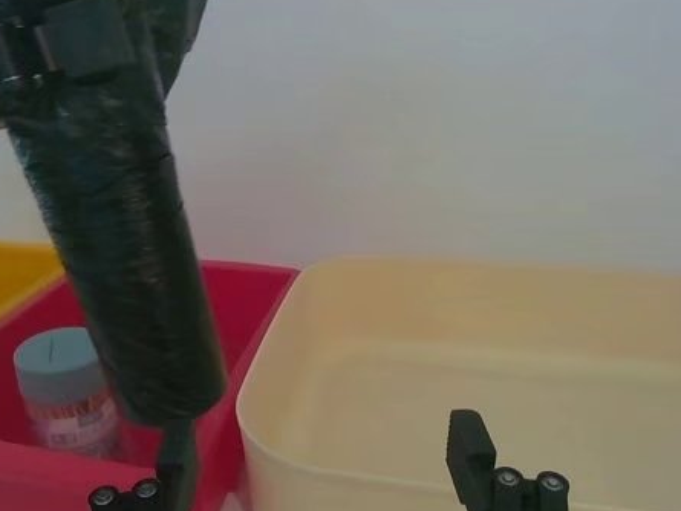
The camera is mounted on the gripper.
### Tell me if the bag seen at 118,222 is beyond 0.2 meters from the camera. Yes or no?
No

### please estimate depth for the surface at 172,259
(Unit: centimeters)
16.9 centimeters

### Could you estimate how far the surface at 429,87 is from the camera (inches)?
17.3 inches

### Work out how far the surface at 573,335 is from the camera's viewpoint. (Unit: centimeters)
44.6 centimeters

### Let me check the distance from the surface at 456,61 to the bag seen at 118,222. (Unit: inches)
12.9 inches

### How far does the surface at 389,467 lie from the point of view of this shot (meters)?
0.358 meters

